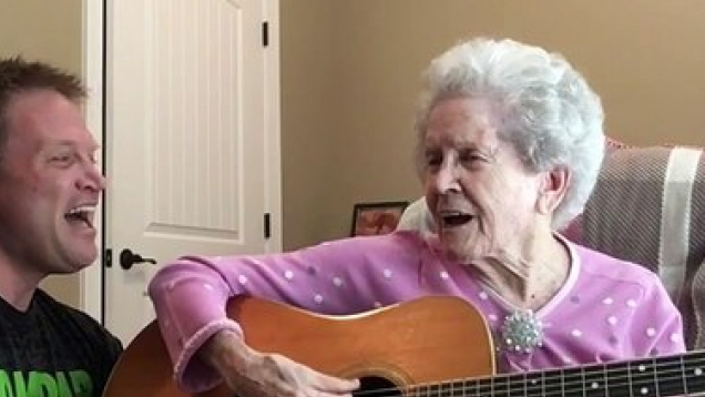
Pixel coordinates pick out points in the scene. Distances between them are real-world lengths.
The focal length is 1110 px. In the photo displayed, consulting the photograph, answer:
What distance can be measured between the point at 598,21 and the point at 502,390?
8.92ft

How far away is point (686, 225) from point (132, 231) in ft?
6.37

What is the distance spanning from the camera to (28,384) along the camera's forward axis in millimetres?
1504

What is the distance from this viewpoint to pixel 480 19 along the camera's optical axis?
4084 mm

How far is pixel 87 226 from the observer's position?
1687mm

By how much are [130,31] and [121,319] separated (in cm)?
86

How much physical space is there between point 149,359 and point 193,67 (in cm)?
224

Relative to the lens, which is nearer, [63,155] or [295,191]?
[63,155]

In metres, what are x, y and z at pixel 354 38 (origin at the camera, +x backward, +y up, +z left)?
(-4.46, 0.64, -0.01)

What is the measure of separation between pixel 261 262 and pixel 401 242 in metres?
0.21

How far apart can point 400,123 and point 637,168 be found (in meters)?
2.46

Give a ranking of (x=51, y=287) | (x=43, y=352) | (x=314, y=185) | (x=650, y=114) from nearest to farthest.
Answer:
(x=43, y=352)
(x=51, y=287)
(x=650, y=114)
(x=314, y=185)

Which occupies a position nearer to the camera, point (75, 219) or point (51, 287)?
point (75, 219)

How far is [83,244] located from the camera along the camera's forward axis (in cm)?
166

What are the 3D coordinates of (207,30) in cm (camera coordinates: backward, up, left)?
(-379, 57, 49)

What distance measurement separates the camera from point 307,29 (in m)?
4.40

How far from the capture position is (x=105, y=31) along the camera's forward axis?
3.24 meters

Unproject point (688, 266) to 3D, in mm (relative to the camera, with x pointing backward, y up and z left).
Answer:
(-1776, -108, -534)

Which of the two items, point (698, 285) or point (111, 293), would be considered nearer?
point (698, 285)

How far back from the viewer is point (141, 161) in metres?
3.37

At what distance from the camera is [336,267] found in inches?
61.6

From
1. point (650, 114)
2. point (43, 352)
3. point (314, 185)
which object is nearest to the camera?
point (43, 352)

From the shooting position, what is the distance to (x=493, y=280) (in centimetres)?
155
